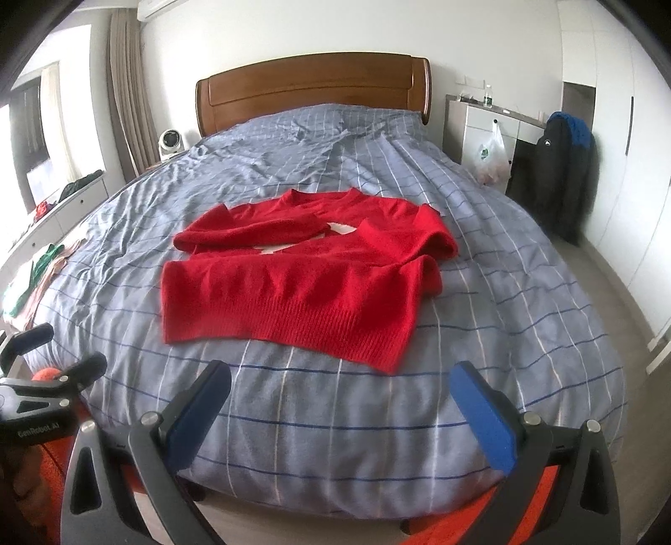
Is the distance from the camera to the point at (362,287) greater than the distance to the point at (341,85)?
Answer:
no
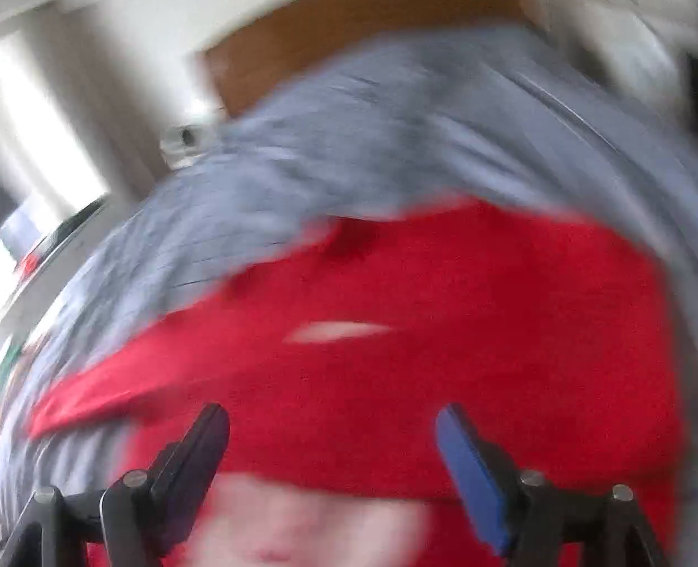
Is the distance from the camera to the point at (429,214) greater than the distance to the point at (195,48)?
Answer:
no
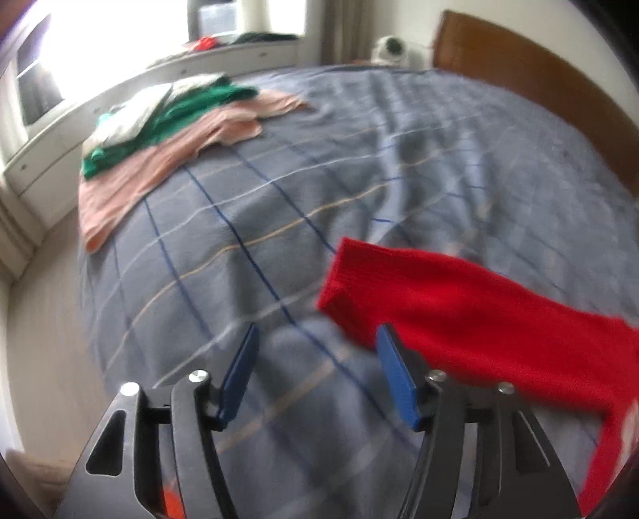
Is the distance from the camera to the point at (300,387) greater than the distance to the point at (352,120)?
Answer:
no
